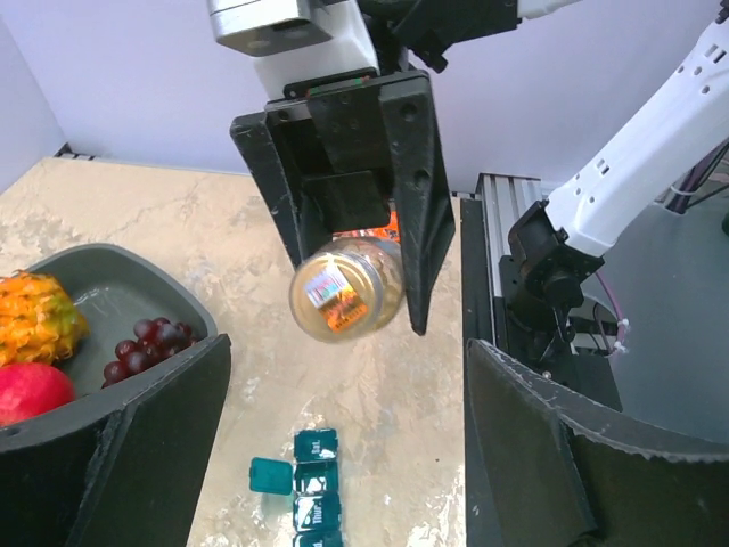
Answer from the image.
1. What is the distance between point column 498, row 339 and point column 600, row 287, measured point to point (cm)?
16.9 cm
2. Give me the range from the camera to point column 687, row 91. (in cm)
32.9 cm
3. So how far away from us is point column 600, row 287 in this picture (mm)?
573 mm
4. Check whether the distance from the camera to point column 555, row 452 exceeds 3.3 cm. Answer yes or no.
Yes
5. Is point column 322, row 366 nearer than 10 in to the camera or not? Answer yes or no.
No
